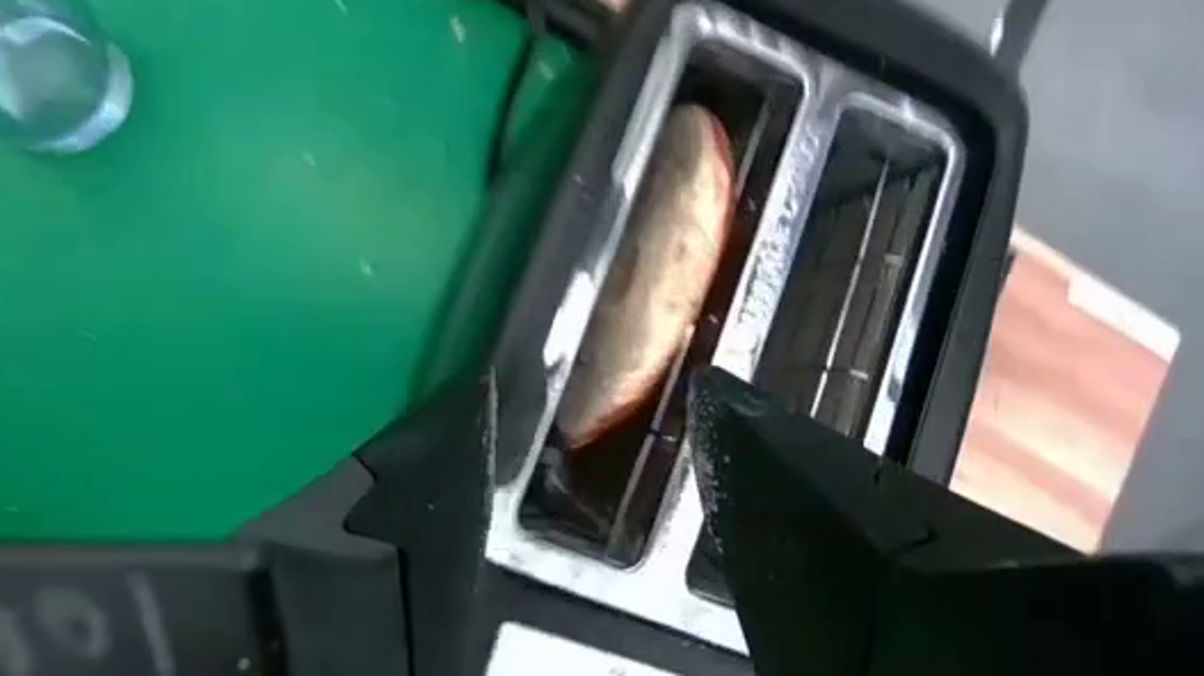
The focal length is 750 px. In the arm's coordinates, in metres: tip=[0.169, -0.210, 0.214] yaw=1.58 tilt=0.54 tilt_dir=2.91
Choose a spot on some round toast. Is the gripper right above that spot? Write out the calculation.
Round toast: pixel (647, 275)
Where the gripper would land: (537, 392)
Offset right in the image ≈ 0.026 m
Offset up in the image ≈ 0.028 m
Image right, in the arm's axes = (cos(yaw), sin(yaw)) = (cos(1.58), sin(1.58)) = (-0.009, 1.000)
Image up, in the arm's axes = (-sin(yaw), cos(yaw)) = (-1.000, -0.009)
Move = offset right * image right + offset up * image up = 0.026 * (-0.009, 1.000) + 0.028 * (-1.000, -0.009) = (-0.028, 0.026) m
New position = tip + move = (0.169, -0.210) + (-0.028, 0.026) = (0.141, -0.184) m
Length of the move = sqrt((-0.028)^2 + 0.026^2) = 0.038 m
Lined up (within 0.02 m)? 0.038 >= 0.02, so no
